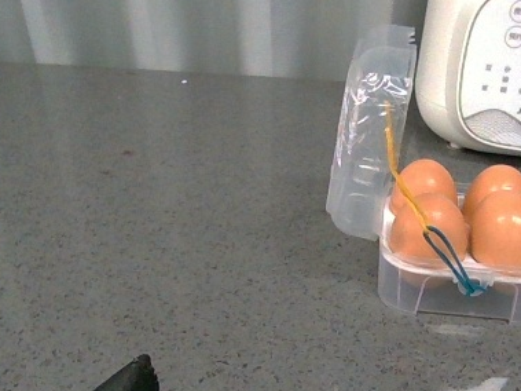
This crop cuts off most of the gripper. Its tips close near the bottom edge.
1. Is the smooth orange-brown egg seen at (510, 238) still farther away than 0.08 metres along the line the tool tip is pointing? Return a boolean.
true
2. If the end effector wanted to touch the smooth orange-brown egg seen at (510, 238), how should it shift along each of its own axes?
Shift 0.084 metres right, 0.062 metres down and 0.174 metres forward.
